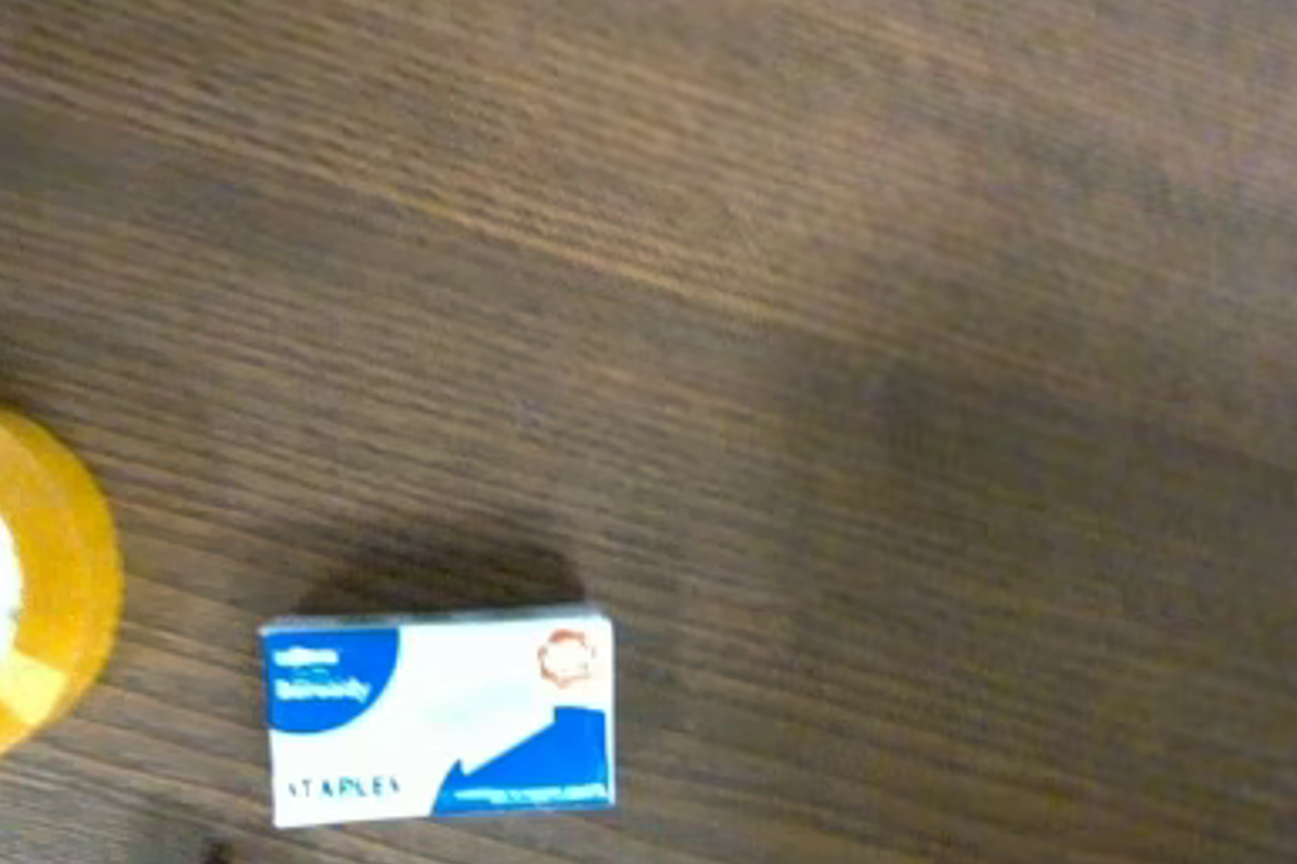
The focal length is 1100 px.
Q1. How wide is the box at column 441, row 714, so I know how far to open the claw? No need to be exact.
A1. about 3 centimeters

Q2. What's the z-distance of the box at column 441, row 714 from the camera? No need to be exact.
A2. about 16 centimeters

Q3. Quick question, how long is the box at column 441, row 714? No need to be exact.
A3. about 5 centimeters

